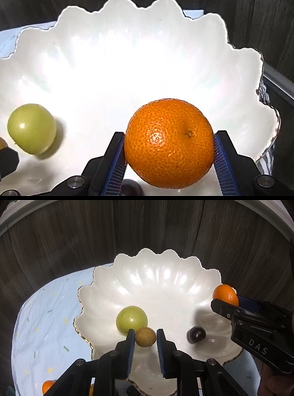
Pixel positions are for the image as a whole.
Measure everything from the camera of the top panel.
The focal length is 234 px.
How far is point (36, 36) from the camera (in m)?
0.24
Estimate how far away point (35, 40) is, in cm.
24.6
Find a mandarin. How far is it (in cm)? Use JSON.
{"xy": [169, 143], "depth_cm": 9.8}
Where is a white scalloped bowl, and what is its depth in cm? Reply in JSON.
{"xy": [106, 49], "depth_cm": 27.1}
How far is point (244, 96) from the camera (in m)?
0.17
